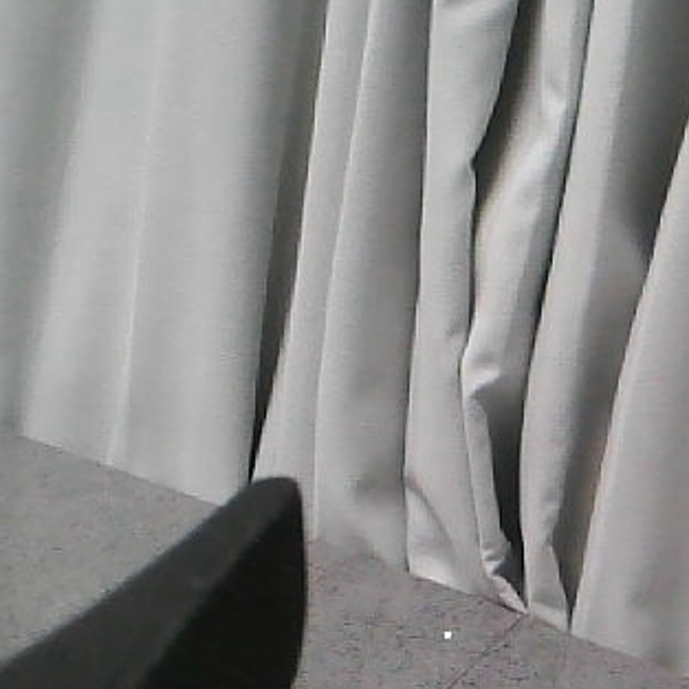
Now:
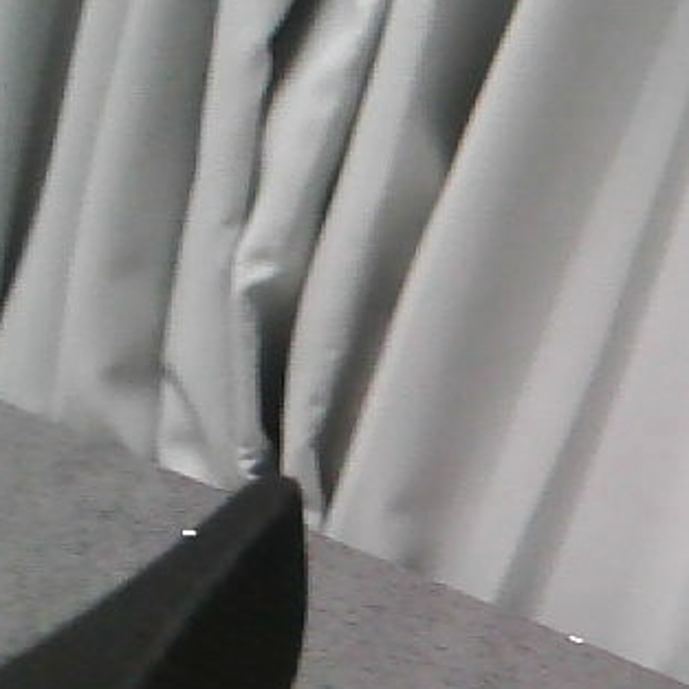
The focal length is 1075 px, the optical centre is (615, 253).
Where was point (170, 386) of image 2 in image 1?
[414, 495]
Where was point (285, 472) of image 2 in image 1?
[527, 571]
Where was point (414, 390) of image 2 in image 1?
[641, 478]
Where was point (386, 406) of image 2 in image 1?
[615, 496]
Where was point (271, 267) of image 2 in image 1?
[496, 370]
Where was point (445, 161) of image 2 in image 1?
[646, 251]
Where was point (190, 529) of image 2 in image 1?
[446, 633]
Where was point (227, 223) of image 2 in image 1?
[452, 334]
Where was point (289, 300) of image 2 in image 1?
[515, 403]
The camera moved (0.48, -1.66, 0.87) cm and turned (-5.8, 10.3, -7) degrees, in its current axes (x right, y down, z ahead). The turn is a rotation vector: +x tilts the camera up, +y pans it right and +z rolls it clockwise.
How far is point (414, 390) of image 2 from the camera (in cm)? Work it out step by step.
Match in image 1: (641, 478)
Lens distortion: small
Corrected for the turn = (641, 478) rotated by (5.8, -10.3, 7) degrees = (427, 358)
Parallax in y = 358 - 390 = -32 px
Pixels from centre = 358 - 253 = 105 px
Depth = (focal length * move down - pixels from centre * move ahead) / parallax = (1075 * (-1.66) - 105 * 0.87) / (-32) = (-1784.5 - 91.35) / (-32) = -1875.85 / (-32) = 58.6 cm
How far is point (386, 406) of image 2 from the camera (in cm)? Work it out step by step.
Match in image 1: (615, 496)
Lens distortion: small
Corrected for the turn = (615, 496) rotated by (5.8, -10.3, 7) degrees = (398, 374)
Parallax in y = 374 - 406 = -32 px
Pixels from centre = 374 - 253 = 121 px
Depth = (focal length * move down - pixels from centre * move ahead) / parallax = (1075 * (-1.66) - 121 * 0.87) / (-32) = (-1784.5 - 105.27) / (-32) = -1889.77 / (-32) = 59.1 cm
